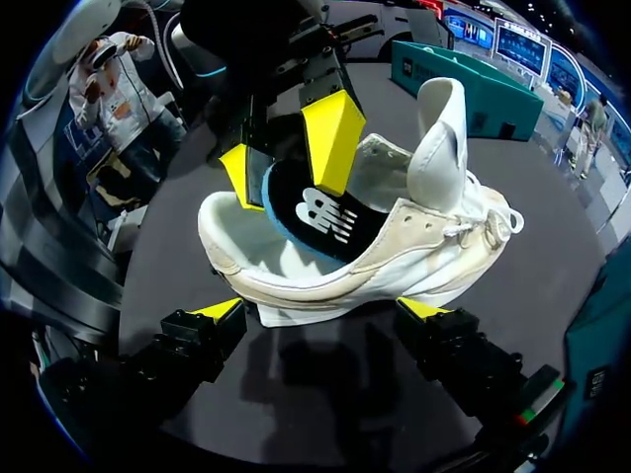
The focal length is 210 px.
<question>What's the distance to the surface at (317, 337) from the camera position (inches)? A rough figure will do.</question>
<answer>7 inches.</answer>
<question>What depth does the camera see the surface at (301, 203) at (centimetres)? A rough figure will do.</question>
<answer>The camera is 10 centimetres from the surface at (301, 203).</answer>
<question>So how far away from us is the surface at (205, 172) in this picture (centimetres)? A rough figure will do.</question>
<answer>32 centimetres or so.</answer>
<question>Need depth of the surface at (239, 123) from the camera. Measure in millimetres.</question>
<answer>That's 100 millimetres.</answer>
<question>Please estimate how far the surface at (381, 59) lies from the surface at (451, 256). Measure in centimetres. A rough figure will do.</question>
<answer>I get 258 centimetres.</answer>
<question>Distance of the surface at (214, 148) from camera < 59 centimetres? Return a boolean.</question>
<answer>true</answer>
